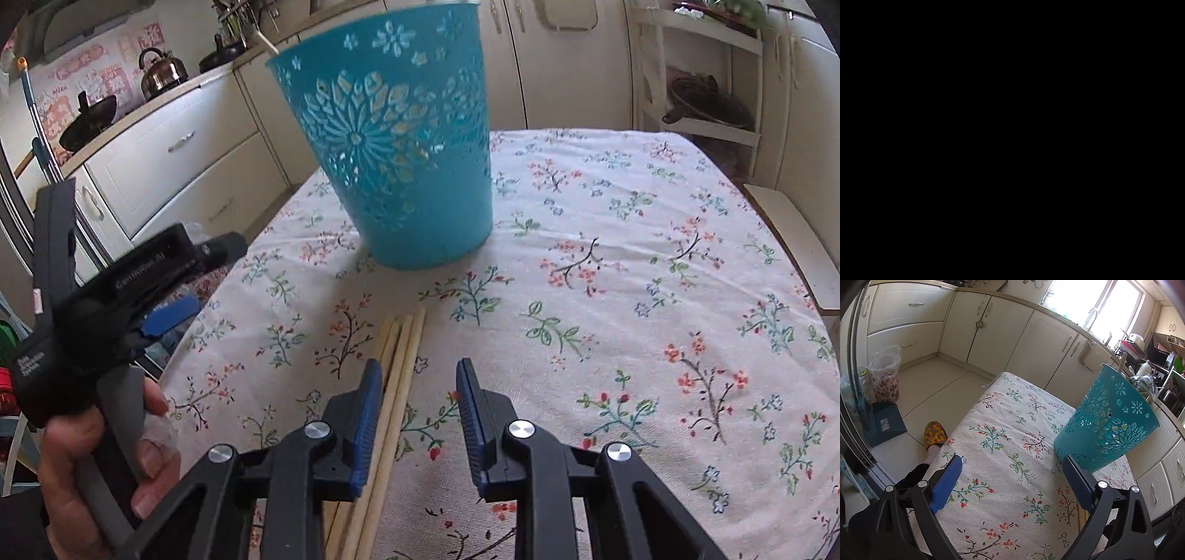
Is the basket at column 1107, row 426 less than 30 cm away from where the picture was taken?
yes

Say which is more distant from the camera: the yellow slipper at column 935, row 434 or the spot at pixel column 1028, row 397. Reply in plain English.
The yellow slipper at column 935, row 434 is more distant.

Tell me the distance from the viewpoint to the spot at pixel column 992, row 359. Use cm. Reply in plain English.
Estimated at 103.8 cm.

